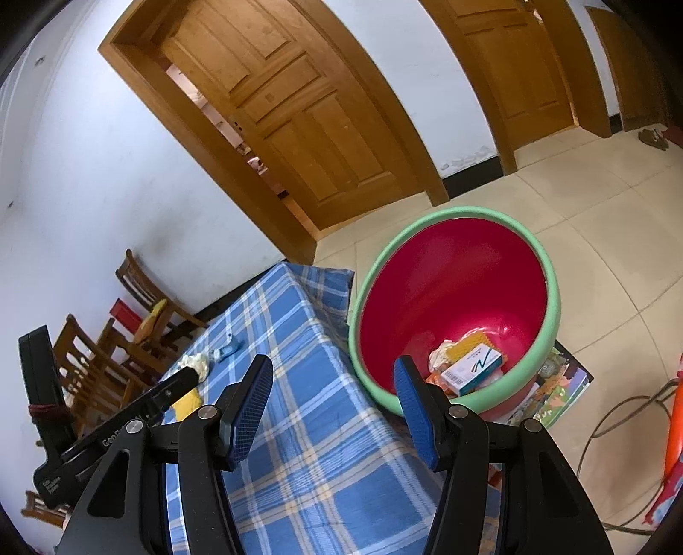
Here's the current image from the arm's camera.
Query: Estimate the real-world distance between pixel <481, 87> and the white box seen at <472, 369>. Give it in inches. Roughly is fine. Number only.
Result: 48
Query: Estimate the real-world distance between pixel <381, 243> and pixel <161, 148>. Give it in inches. Roughly is fine. Number only.
Result: 52
Query: Estimate the real-world distance between pixel <467, 346> and pixel <458, 91>. Give it in inches. Roughly is fine. Number only.
Result: 44
Query: Estimate the real-world distance between pixel <209, 240> and pixel <481, 188>. Give it in inches. Roughly is fine. Number only.
Result: 62
